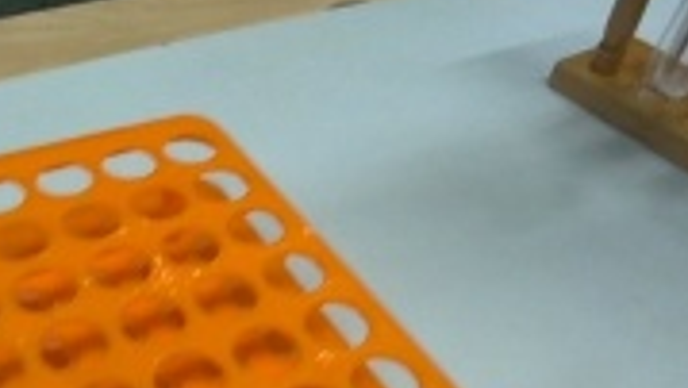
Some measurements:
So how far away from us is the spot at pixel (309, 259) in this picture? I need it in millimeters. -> Around 250 millimeters
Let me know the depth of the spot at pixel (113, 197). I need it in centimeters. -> Around 25.6 centimeters
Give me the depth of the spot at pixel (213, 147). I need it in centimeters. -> Around 29.1 centimeters
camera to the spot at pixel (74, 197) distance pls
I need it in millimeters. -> Around 254 millimeters
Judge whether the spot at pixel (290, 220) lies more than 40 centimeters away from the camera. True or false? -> False
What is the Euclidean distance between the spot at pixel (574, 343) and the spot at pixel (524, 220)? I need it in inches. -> Around 2.7 inches
